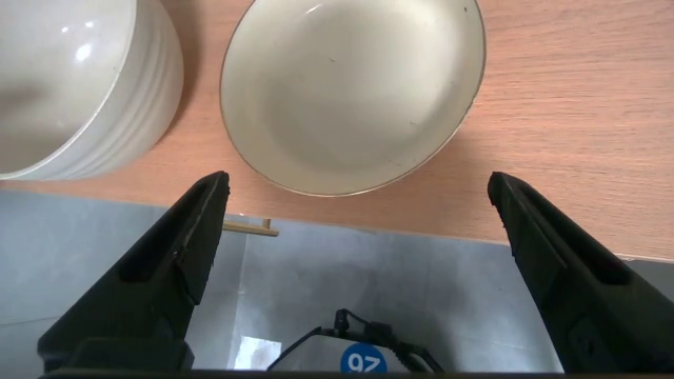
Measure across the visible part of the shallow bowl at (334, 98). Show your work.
Physical size ≈ 15.0 cm
Edges: (220, 98), (474, 98)
Apparent size = 474 − 220 = 254 px
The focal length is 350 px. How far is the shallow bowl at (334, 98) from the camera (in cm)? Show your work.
Depth = focal length × physical size / apparent size = 350 × 15.0 / 254 = 20.7 cm
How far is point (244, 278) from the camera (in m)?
1.102
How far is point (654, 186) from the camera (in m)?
0.161
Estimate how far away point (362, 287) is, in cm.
99.4
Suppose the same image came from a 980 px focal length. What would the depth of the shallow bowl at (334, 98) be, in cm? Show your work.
Depth = focal length × physical size / apparent size = 980 × 15.0 / 254 = 57.9 cm
